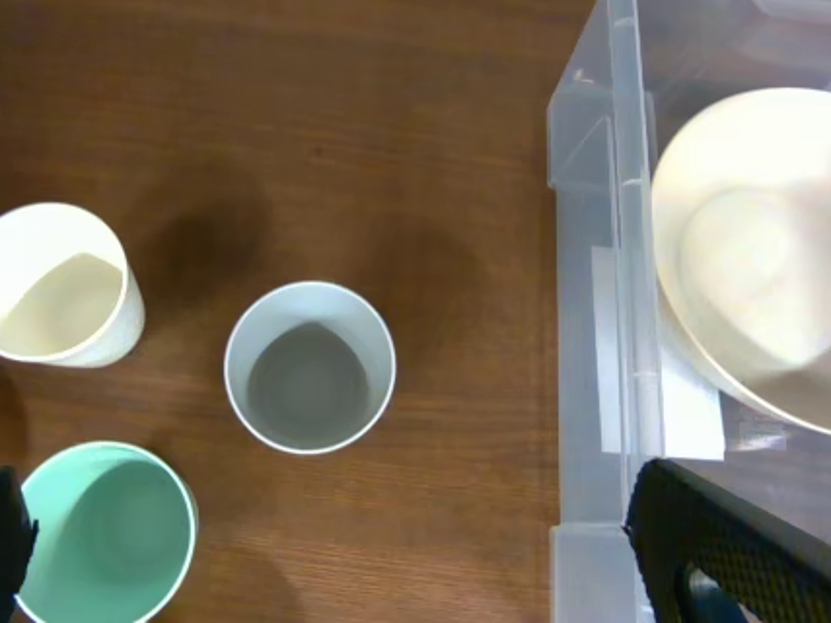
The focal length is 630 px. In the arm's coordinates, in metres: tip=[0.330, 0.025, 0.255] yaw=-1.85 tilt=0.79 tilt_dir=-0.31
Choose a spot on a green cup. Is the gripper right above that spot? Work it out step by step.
Green cup: at (111, 505)
Where the gripper would land: (316, 494)
Offset right in the image ≈ -0.109 m
Offset up in the image ≈ -0.007 m
Image right, in the arm's axes = (cos(yaw), sin(yaw)) = (cos(-1.85), sin(-1.85)) = (-0.276, -0.961)
Image up, in the arm's axes = (-sin(yaw), cos(yaw)) = (0.961, -0.276)
Move = offset right × image right + offset up × image up = -0.109 × (-0.276, -0.961) + (-0.007) × (0.961, -0.276) = (0.023, 0.107) m
New position = tip + move = (0.330, 0.025) + (0.023, 0.107) = (0.353, 0.132) m
Length of the move = √(0.023² + 0.107²) = 0.109 m
Lined up (within 0.02 m)? 0.109 ≥ 0.02, so no
